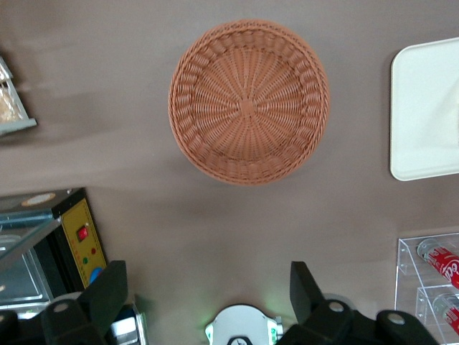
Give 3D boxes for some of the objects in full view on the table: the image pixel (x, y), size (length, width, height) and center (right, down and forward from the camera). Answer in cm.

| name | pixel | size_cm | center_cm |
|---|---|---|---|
| round wicker basket | [249, 101] | [28.2, 28.1, 6.0] | [3.5, -12.3, 53.1] |

